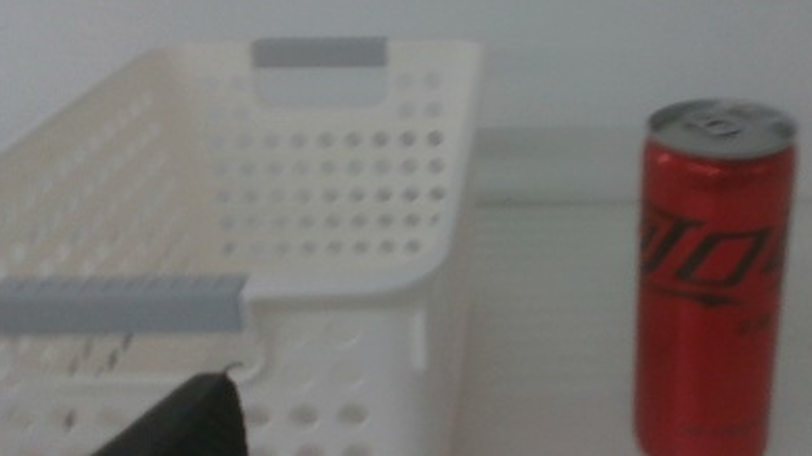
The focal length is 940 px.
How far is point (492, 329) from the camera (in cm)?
50.6
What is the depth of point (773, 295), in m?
0.350
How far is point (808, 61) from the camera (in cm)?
60.2
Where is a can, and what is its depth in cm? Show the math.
Location: (716, 293)
Edges: (638, 285), (780, 293)
Span in the image = sqrt((780 - 638)^2 + (293 - 285)^2) = 142 px
Actual span: about 5.2 cm
Depth = focal length * actual span / span in the image = 940 * 5.2 / 142 = 34.4 cm
